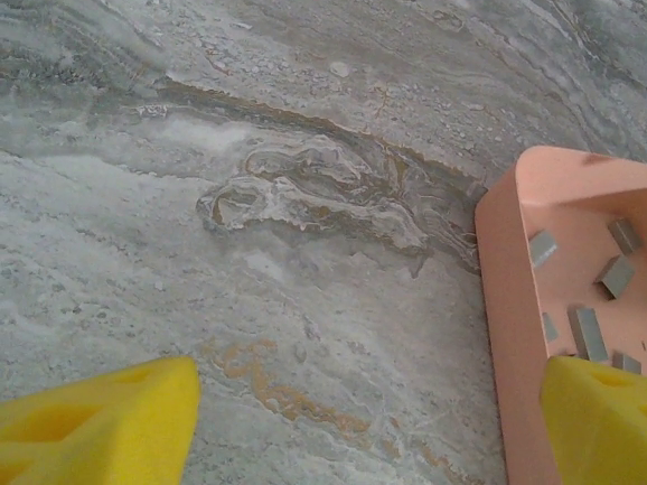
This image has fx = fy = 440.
- the salmon-pink plastic tray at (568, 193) depth along approach from the fingertips: 16.1 centimeters
- lateral correction for the salmon-pink plastic tray: right by 11.2 centimeters
